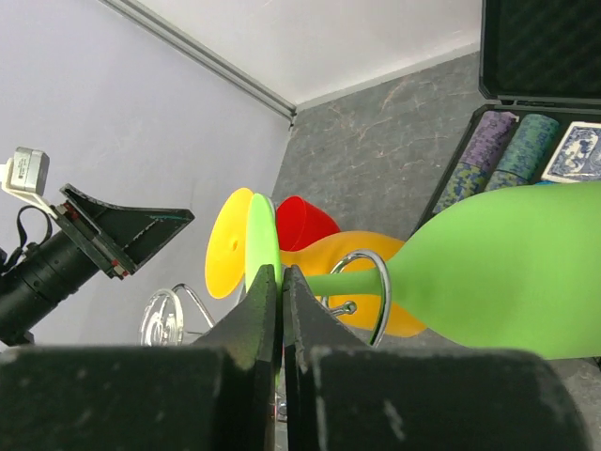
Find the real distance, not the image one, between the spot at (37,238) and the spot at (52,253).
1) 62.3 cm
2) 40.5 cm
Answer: 2
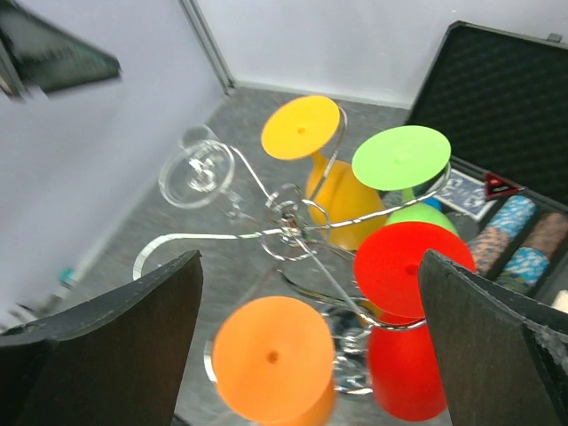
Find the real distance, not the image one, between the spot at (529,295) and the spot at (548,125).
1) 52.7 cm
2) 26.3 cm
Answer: 2
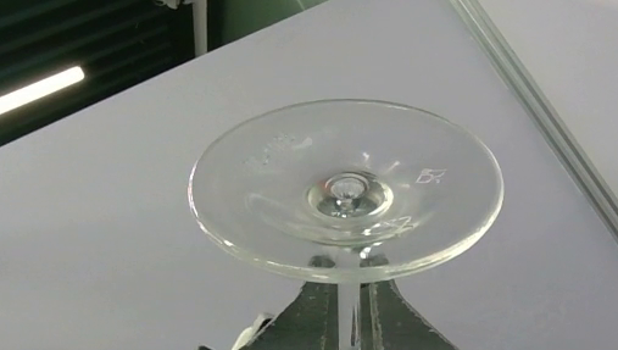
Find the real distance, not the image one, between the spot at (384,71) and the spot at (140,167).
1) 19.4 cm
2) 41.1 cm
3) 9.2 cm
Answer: 2
